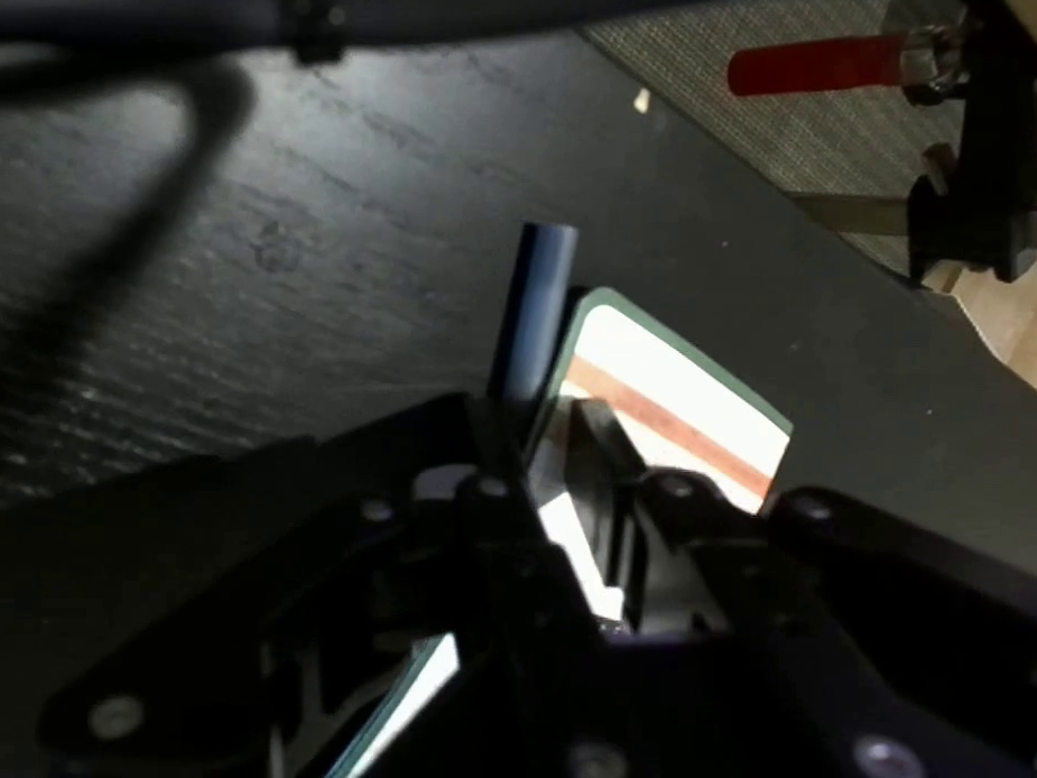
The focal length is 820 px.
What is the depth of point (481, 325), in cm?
17.0
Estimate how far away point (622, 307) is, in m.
0.181
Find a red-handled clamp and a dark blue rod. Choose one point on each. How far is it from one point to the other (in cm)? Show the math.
Red-handled clamp: at (816, 66), depth ~ 35.1 cm
Dark blue rod: at (537, 303), depth ~ 16.3 cm
Gap in the image plane ~ 19.2 cm
Depth gap = 35.1 - 16.3 = 18.8 cm
Straight-line distance = sqrt(gap in the image plane**2 + depth gap**2) = sqrt(19.2**2 + 18.8**2) = 26.9 cm
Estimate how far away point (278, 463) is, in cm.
15.6
